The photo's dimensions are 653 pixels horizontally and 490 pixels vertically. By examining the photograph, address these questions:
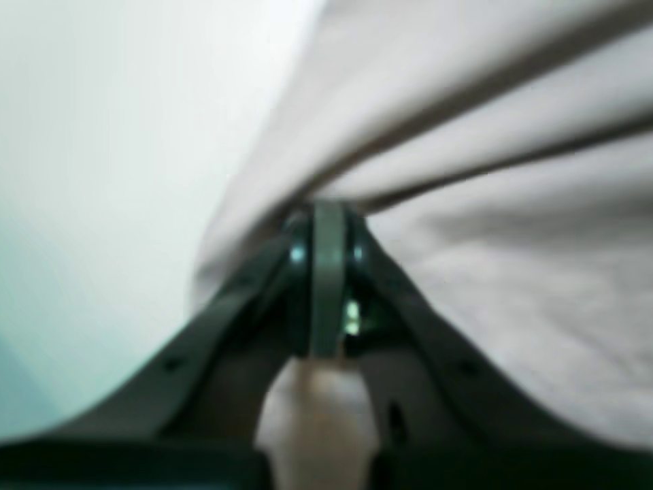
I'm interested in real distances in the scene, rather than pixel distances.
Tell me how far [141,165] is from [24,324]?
0.332ft

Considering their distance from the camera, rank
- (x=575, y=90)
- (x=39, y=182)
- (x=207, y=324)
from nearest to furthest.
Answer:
(x=207, y=324)
(x=575, y=90)
(x=39, y=182)

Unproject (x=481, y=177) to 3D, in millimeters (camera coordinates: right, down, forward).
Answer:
(47, -20, 113)

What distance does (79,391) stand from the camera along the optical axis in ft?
0.54

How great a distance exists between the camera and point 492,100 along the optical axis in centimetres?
10.7

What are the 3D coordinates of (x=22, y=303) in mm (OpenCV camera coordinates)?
(-139, 27, 165)

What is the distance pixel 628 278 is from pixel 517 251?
3.1 cm

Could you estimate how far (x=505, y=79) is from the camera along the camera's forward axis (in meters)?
0.10

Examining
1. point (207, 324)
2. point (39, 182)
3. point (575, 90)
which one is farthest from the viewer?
point (39, 182)

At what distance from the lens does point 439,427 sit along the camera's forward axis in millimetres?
61

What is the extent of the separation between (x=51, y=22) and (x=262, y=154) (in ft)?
0.32

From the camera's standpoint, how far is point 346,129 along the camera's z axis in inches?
4.57

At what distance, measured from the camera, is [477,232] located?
0.384ft

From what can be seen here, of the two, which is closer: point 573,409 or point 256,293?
point 256,293

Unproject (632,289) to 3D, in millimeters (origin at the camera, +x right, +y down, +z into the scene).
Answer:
(91, 13, 109)

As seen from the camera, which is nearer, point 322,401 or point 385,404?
point 385,404

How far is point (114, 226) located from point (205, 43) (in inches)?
3.03

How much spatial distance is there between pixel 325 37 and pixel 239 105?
1.36 inches

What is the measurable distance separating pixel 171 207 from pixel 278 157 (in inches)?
1.83

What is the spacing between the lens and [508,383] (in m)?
0.06

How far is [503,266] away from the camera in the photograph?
0.390ft

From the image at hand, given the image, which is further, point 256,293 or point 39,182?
point 39,182

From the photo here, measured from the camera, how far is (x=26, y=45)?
0.14 metres
